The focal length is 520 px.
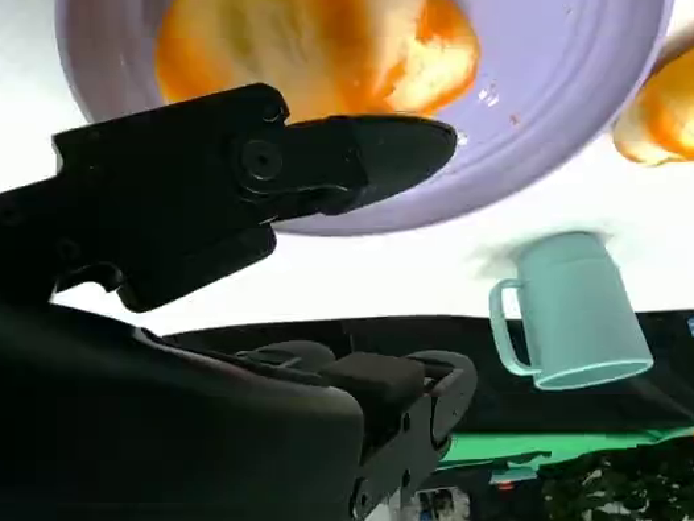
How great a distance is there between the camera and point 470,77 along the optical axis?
17.1cm

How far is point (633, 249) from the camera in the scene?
1.274 feet

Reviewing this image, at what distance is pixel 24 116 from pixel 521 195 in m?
0.248

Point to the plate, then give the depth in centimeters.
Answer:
(573,99), 20.6 centimeters

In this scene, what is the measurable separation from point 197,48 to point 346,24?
0.040 metres

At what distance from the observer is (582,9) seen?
172mm

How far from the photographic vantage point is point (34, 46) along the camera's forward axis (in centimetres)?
18.2

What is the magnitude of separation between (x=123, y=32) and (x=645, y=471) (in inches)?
167.78

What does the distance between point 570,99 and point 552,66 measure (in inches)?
0.72

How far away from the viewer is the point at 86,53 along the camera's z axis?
165 millimetres

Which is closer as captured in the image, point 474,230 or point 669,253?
point 474,230

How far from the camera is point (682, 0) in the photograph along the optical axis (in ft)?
0.606

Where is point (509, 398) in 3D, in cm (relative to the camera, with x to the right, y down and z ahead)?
(25.0, 21.3, 77.6)

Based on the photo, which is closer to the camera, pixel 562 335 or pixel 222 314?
pixel 562 335

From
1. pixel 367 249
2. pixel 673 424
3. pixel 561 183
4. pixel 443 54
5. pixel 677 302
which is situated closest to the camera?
pixel 443 54

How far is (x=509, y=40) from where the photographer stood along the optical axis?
187mm

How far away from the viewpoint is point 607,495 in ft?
11.526

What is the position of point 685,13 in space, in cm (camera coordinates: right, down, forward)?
(12.8, -9.4, 19.0)
